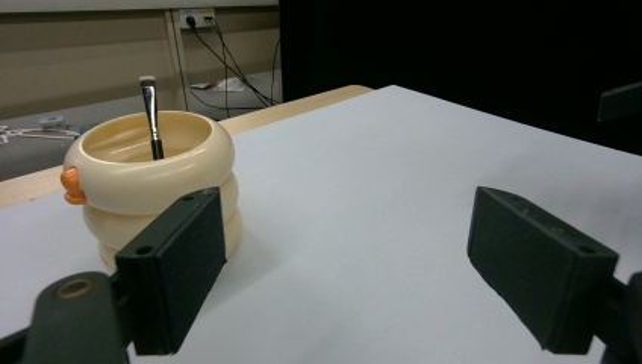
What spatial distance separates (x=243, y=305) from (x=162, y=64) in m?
1.526

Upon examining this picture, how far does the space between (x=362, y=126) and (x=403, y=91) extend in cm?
19.7

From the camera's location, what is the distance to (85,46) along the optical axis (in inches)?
49.57

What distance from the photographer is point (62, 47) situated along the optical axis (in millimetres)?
1219

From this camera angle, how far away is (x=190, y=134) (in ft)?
0.839

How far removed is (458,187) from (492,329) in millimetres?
177

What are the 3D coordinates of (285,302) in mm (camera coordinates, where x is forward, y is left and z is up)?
(231, 25, -85)

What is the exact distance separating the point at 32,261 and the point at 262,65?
1.661 m

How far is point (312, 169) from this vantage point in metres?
0.382

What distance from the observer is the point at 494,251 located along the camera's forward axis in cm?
7.5

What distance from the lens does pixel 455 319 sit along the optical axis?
0.227 metres

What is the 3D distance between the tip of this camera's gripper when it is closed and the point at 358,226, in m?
0.193

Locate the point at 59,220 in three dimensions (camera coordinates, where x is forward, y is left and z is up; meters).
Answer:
(0.289, 0.232, -0.034)

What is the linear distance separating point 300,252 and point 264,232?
0.040 m

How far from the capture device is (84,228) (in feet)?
0.925

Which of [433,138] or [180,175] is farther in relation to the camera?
[433,138]

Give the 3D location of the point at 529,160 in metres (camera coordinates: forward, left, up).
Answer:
(0.427, -0.272, 0.029)

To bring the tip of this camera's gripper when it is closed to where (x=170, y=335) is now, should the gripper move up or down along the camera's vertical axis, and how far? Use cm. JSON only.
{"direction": "down", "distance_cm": 2.5}

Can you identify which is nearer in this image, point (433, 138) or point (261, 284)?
point (261, 284)

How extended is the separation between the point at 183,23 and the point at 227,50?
9.45 inches

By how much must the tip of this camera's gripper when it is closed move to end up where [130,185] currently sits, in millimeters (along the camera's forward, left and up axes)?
(70, 116, 5)

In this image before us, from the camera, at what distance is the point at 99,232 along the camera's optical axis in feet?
0.665

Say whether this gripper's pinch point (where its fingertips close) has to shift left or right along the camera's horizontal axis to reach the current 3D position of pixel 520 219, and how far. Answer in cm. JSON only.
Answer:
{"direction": "right", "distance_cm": 3.1}

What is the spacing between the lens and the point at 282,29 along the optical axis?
1.326 m

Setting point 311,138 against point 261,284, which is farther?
point 311,138

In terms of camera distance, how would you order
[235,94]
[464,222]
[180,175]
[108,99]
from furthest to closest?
[235,94] > [108,99] > [464,222] > [180,175]

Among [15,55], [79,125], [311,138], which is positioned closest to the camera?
[311,138]
